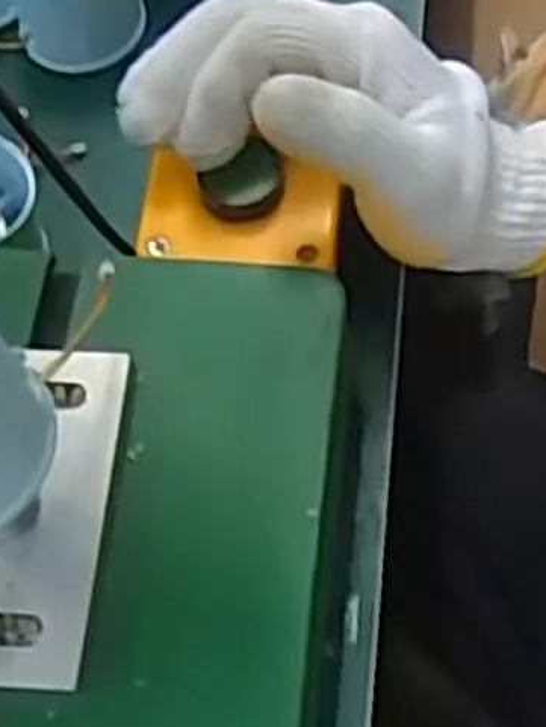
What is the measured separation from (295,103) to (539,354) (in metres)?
0.583

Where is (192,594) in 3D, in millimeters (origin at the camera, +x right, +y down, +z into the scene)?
(-23, 66, 344)

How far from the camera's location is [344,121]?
13.84 inches

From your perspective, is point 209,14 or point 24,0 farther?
point 24,0

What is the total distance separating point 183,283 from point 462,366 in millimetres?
552

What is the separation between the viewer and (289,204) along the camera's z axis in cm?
39.8

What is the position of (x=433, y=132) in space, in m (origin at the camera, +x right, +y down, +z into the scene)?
(0.052, -0.075, 0.378)

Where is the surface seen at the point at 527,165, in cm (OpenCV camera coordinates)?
(9.1, -7.1, 41.6)

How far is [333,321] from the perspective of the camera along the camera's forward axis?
1.212 feet

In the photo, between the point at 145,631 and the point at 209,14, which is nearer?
the point at 145,631

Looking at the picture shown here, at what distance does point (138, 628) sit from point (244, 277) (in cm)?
11.4

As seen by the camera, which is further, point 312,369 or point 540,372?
point 540,372

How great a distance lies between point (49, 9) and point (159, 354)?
0.193 metres

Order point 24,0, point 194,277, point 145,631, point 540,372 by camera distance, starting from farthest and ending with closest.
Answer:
point 540,372
point 24,0
point 194,277
point 145,631

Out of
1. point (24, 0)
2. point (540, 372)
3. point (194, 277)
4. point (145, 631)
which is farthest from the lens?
point (540, 372)

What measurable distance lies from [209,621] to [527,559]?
0.279 m

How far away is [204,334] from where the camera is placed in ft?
1.221

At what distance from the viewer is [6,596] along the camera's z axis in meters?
0.335

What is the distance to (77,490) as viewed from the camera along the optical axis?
0.348 metres

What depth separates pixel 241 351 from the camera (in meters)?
0.372

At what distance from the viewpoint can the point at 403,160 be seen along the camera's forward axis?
14.32 inches

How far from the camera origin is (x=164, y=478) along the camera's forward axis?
357 mm
